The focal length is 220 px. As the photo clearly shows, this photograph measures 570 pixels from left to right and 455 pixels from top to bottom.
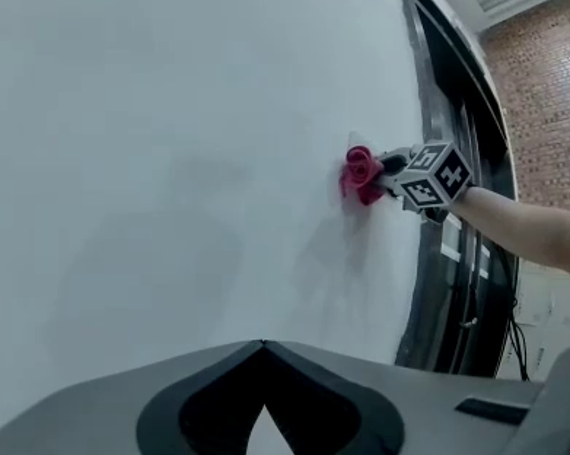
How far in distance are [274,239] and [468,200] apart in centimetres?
30.4

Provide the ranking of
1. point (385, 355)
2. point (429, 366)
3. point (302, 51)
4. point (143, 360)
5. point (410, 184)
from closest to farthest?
point (143, 360), point (410, 184), point (302, 51), point (385, 355), point (429, 366)

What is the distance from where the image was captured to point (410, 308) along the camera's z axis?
0.506 m

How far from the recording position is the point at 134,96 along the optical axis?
0.238m

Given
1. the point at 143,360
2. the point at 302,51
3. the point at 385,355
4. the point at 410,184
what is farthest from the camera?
the point at 385,355

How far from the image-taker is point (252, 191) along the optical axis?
0.324 metres

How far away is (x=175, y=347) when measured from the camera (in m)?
0.255

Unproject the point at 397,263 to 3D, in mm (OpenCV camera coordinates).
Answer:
(261, 83, 486)

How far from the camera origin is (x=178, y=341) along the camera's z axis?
0.258 metres

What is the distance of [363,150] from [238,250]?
0.941 ft

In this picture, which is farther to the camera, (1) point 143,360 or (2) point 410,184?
(2) point 410,184

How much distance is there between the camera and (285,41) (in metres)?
0.365

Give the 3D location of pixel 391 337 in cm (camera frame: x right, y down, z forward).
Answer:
(25.3, 25.9, 47.0)

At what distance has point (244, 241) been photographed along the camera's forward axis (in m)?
0.313

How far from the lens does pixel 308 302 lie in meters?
0.363

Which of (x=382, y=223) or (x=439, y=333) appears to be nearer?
(x=382, y=223)

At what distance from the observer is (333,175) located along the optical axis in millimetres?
405

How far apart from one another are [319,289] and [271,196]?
0.181 metres

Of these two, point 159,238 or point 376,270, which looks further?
point 376,270

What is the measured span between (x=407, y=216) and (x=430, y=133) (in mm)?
290

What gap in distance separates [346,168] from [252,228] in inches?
8.82

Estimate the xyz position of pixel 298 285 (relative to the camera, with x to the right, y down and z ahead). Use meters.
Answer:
(0.022, 0.094, 0.355)

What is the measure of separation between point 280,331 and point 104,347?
0.255 metres
